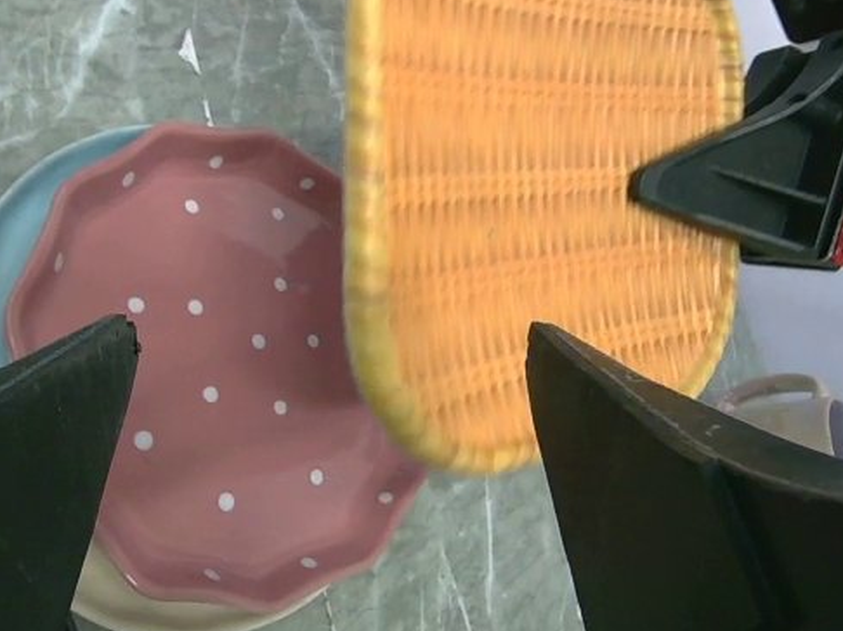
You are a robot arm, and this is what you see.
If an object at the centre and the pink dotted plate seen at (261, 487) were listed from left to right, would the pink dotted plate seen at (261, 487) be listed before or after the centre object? before
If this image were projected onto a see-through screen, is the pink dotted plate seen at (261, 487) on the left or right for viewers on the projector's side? left
